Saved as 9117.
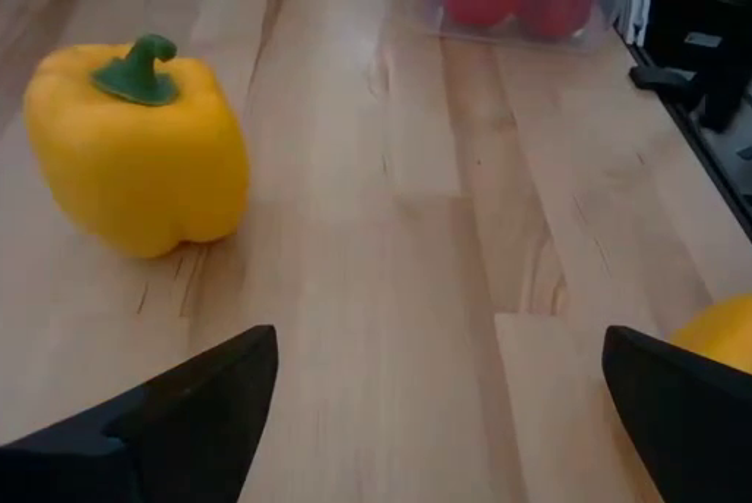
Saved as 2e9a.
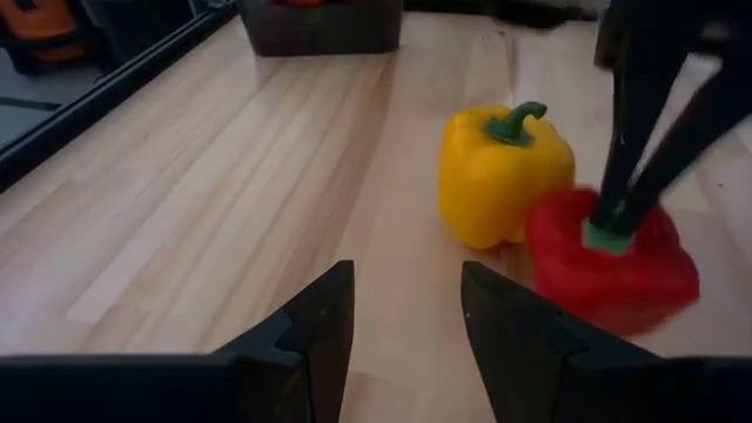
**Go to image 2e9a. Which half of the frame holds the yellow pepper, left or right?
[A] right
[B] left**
A

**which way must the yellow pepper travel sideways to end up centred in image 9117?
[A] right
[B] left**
A

